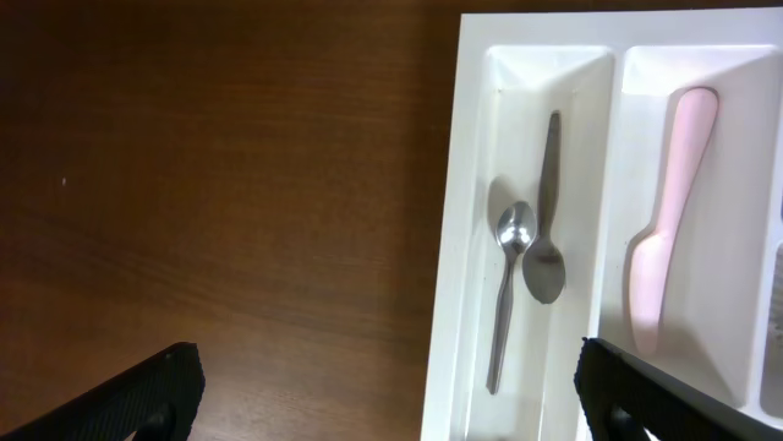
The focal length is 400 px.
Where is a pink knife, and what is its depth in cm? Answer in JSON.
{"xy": [697, 105], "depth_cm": 25.1}
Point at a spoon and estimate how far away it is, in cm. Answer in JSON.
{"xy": [515, 233], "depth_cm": 26.0}
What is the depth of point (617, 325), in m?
0.27
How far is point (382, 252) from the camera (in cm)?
30.8
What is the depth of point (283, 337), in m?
0.33
